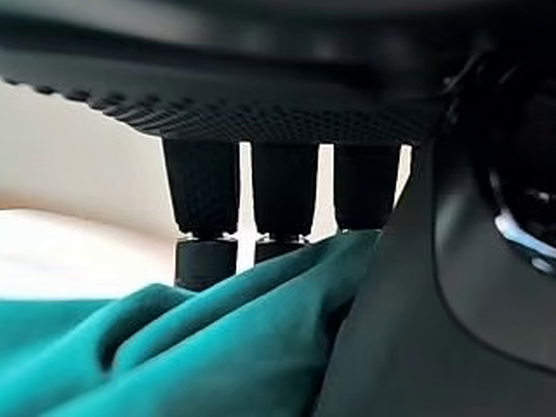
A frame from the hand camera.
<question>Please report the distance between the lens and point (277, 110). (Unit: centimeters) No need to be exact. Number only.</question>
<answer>8</answer>
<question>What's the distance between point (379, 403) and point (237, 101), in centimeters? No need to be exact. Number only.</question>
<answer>5</answer>
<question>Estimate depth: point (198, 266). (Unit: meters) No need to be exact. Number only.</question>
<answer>0.15</answer>
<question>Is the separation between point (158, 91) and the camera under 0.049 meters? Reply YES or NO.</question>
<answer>NO</answer>
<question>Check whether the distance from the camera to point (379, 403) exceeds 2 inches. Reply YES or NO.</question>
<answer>YES</answer>
